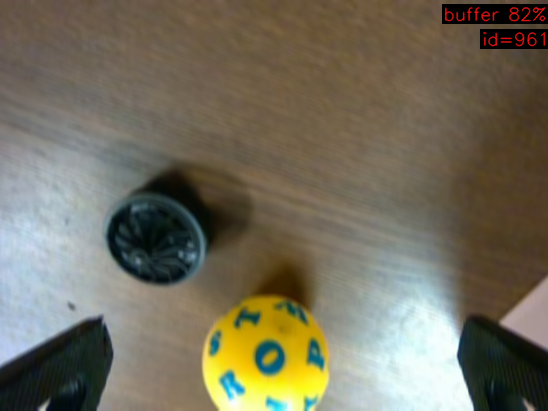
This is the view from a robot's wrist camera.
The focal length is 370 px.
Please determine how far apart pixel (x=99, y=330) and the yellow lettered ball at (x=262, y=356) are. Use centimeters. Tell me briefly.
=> approx 9.1 cm
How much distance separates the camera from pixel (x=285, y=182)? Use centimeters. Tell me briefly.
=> 18.8 cm or so.
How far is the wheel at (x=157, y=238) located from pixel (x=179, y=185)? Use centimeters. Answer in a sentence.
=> That's roughly 3.1 cm.
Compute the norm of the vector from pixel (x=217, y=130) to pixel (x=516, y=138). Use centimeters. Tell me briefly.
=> Around 13.8 cm.
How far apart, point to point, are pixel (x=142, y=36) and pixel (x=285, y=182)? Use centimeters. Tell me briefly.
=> 9.4 cm
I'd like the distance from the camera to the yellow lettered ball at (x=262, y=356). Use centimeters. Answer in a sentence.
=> That's 16.5 cm.
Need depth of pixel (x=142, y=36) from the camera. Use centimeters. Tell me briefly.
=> Around 16.9 cm.
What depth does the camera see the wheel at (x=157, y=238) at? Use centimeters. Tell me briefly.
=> 18.4 cm.
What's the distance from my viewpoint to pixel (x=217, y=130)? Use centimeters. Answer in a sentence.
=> Its depth is about 18.1 cm.
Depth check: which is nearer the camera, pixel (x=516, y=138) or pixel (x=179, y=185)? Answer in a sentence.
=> Pixel (x=516, y=138) is nearer the lens.
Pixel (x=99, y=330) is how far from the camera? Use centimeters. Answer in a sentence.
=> It's roughly 9.2 cm from the lens.
